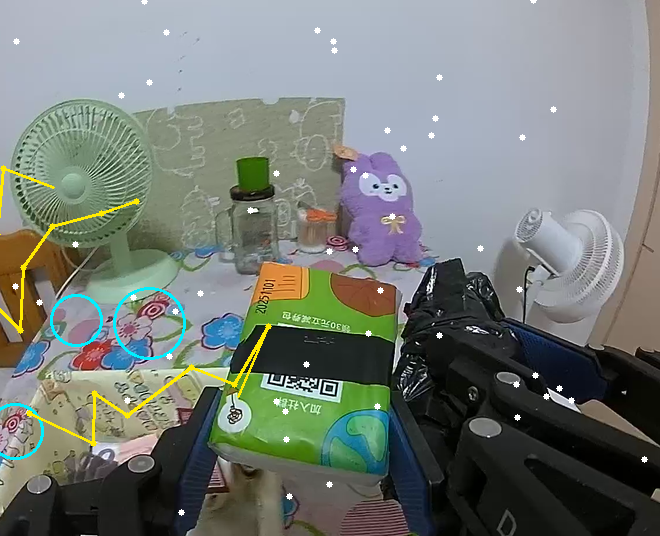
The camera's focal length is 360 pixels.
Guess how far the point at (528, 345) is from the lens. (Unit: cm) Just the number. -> 12.5
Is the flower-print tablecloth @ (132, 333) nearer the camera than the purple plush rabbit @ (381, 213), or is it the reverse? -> flower-print tablecloth
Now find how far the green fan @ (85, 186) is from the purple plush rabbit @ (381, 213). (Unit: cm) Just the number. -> 47.0
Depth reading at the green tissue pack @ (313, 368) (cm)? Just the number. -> 10.6
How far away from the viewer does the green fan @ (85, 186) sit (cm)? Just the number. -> 37.8
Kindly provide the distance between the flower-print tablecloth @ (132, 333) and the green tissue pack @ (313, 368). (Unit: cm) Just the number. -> 43.3
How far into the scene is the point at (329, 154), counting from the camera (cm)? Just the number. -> 68.6
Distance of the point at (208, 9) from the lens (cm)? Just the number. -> 49.7
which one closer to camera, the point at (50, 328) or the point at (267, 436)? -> point at (267, 436)
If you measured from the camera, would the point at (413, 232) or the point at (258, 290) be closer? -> point at (258, 290)
